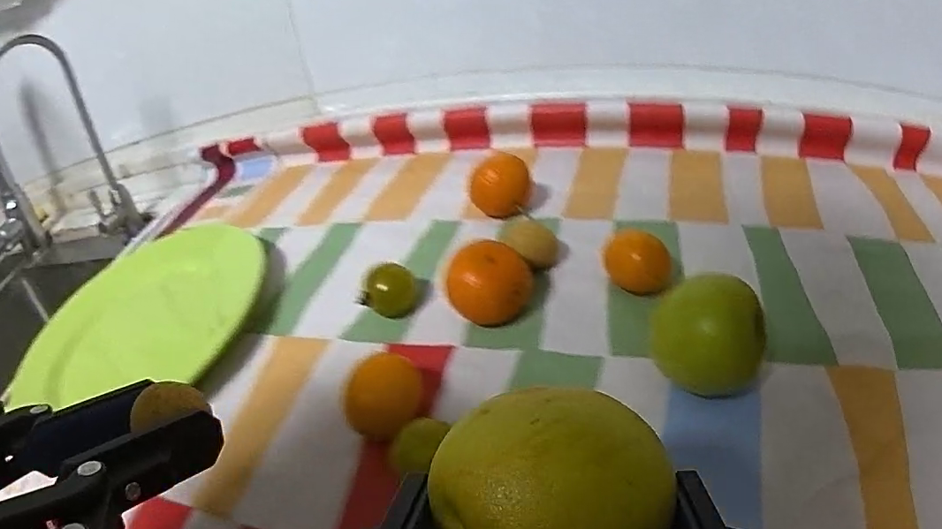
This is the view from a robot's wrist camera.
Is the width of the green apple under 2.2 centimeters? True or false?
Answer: false
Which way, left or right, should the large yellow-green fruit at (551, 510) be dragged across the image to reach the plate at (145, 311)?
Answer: left
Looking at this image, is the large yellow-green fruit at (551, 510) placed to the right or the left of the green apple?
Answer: left
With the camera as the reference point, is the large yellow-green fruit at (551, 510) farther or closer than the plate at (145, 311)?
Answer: closer
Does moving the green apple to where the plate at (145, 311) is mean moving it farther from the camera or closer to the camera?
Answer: farther
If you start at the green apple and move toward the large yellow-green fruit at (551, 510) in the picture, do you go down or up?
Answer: down
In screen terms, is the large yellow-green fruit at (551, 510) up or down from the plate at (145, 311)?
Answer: down
